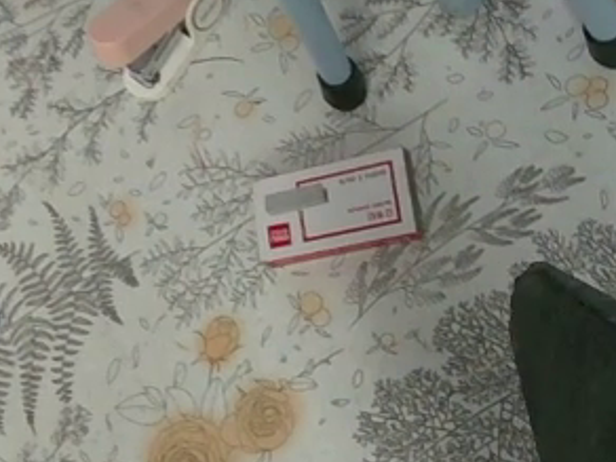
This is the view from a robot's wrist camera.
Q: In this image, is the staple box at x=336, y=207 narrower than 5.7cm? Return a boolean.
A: true
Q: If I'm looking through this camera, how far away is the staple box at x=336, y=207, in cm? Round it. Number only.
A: 38
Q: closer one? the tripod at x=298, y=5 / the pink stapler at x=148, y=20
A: tripod
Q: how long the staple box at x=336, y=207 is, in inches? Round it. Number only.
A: 3
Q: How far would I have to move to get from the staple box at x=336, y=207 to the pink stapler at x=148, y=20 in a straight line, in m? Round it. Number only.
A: 0.12
